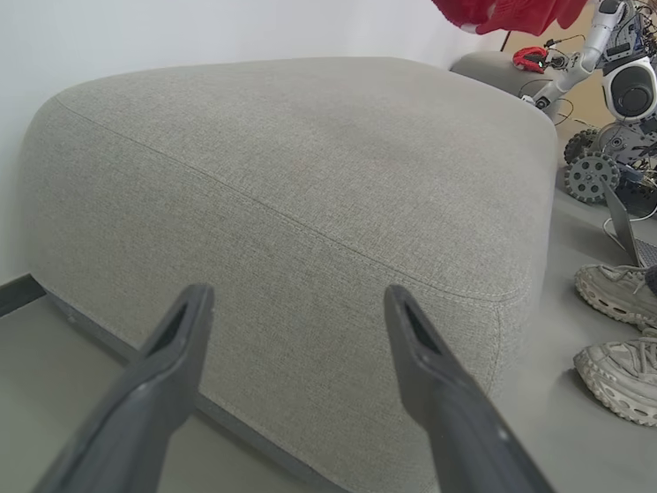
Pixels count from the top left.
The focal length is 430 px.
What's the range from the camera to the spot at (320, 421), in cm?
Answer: I'd estimate 35.6 centimeters.
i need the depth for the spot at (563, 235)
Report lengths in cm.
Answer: About 131.0 centimeters.
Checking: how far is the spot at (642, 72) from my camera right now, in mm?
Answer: Roughly 1466 millimeters.
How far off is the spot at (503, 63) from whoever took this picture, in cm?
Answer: It's roughly 183.7 centimeters from the lens.
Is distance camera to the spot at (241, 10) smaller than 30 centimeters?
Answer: No
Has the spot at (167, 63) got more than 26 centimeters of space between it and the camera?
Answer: Yes
